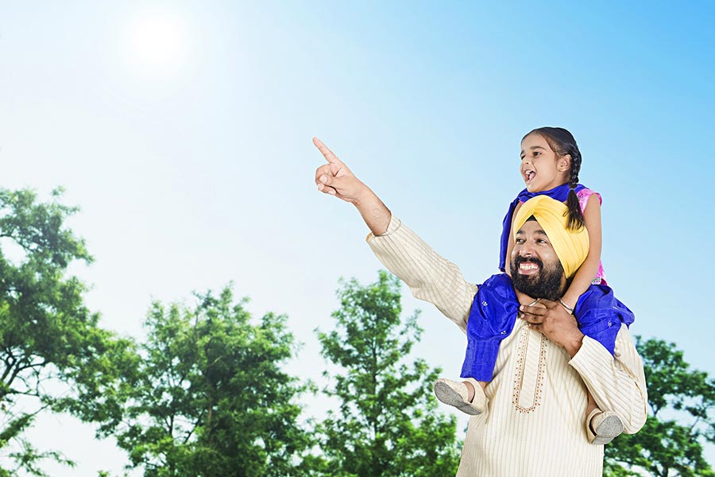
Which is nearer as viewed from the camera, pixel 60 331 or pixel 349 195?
pixel 349 195

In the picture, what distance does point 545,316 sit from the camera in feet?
7.45

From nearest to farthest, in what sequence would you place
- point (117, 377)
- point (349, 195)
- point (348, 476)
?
point (349, 195), point (348, 476), point (117, 377)

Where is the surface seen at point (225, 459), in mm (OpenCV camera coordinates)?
(-2876, 4811, 15938)

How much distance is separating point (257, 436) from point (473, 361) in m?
14.8

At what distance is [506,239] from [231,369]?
1581 centimetres

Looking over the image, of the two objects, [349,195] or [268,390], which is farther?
[268,390]

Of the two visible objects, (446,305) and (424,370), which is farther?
(424,370)

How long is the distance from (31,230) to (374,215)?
55.7 ft

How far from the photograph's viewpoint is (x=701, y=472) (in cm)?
1427

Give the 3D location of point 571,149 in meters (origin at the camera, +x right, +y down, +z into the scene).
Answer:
(0.73, -0.30, 2.49)

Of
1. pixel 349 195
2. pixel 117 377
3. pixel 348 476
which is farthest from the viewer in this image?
pixel 117 377

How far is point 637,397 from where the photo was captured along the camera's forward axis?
7.23 ft

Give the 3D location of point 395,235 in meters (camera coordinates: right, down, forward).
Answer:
(0.12, -0.01, 2.29)

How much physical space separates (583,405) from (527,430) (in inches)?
7.9

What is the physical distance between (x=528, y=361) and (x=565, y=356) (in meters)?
0.12

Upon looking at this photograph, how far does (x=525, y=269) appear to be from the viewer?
7.64ft

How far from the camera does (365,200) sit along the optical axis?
87.8 inches

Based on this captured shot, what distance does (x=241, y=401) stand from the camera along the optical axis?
17031 mm

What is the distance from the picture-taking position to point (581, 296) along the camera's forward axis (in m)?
2.34

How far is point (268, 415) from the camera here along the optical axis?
1659 centimetres

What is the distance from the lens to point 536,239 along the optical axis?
2.36 metres

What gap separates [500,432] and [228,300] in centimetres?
1724
